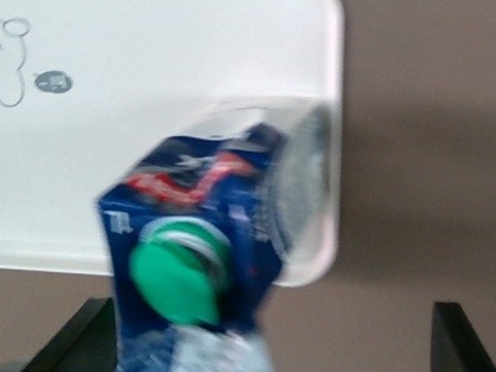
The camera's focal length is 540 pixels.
How far vertically does the tray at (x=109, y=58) sit from the gripper's forward line, in the gripper's own frame?
7.7 centimeters up
Does the tray sit on the left-hand side of the gripper in this picture? Answer yes or no.
Yes
how far forward along the gripper's axis is the tray relative to the finger tips
21.9 centimeters
